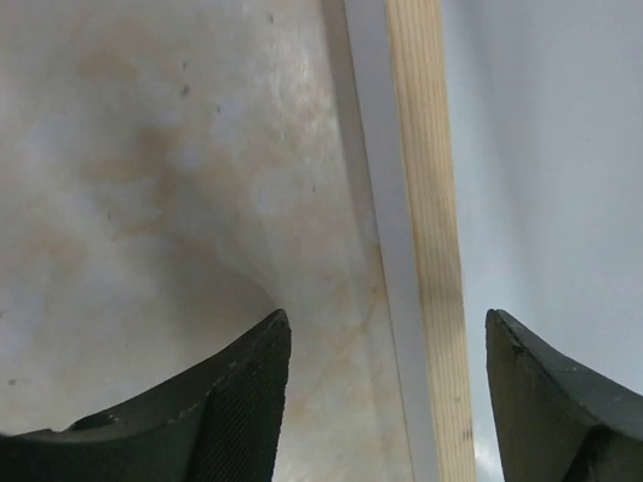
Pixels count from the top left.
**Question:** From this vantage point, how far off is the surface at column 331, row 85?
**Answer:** About 13.7 cm.

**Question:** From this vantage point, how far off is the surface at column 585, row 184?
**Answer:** About 18.1 cm.

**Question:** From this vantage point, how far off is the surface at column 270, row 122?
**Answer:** About 13.5 cm.

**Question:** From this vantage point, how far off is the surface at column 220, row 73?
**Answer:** About 12.7 cm.

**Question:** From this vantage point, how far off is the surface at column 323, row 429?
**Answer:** About 17.2 cm.

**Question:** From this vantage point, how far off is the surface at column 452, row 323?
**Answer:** About 16.0 cm.

